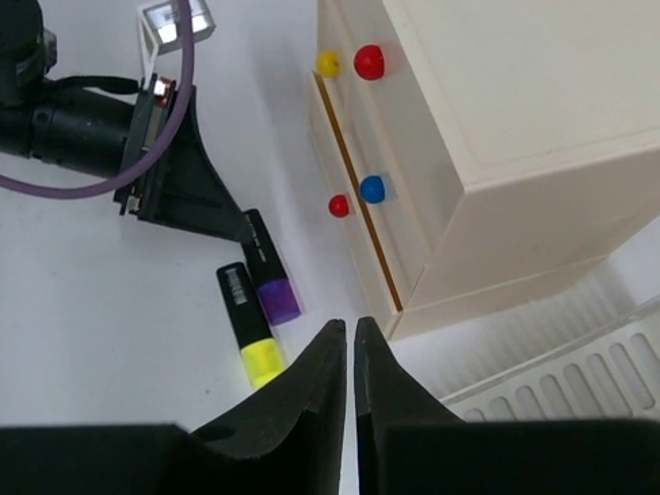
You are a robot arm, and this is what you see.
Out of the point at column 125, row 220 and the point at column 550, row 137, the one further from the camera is the point at column 125, row 220.
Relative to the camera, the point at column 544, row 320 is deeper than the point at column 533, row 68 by 197 mm.
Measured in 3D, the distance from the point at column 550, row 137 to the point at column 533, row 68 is 40 mm.
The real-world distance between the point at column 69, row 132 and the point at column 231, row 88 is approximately 213 mm.
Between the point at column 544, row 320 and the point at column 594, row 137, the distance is 250 mm.
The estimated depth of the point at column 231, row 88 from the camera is 540 mm.
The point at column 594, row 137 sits 233 mm from the camera.
